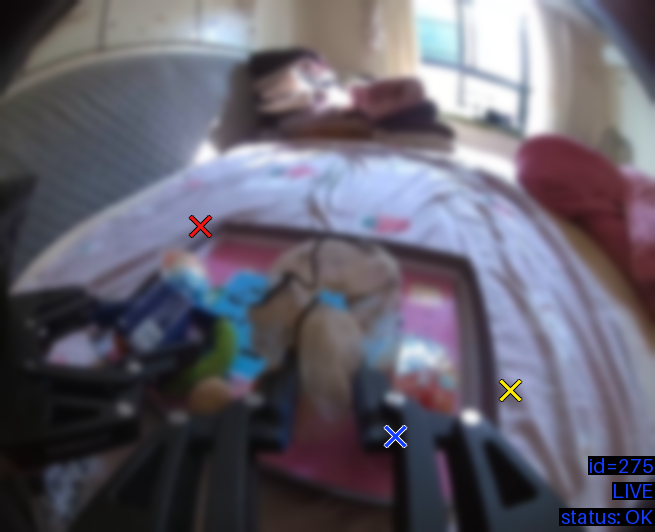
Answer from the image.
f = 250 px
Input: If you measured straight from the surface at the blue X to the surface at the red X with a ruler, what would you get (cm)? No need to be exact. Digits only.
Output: 37
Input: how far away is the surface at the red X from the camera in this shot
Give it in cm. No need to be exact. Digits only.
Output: 34
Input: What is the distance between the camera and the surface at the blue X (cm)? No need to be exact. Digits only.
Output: 6
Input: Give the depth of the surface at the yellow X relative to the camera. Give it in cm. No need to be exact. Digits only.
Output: 14
